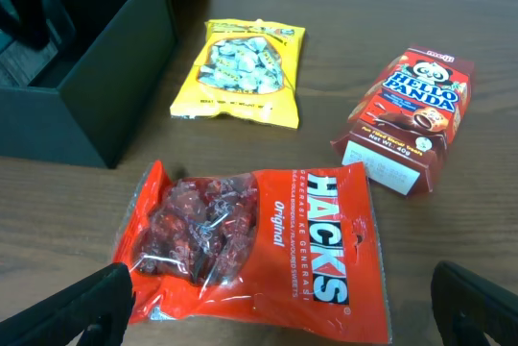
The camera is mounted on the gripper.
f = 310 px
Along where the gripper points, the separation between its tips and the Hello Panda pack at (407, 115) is 15.9 centimeters.
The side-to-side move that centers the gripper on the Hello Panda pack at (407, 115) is 9.7 centimeters to the right.
